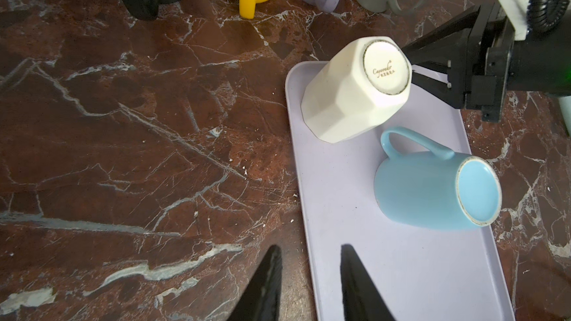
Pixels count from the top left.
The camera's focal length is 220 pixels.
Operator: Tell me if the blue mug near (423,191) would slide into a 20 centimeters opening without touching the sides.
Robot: yes
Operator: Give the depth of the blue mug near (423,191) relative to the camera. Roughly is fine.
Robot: around 22 centimeters
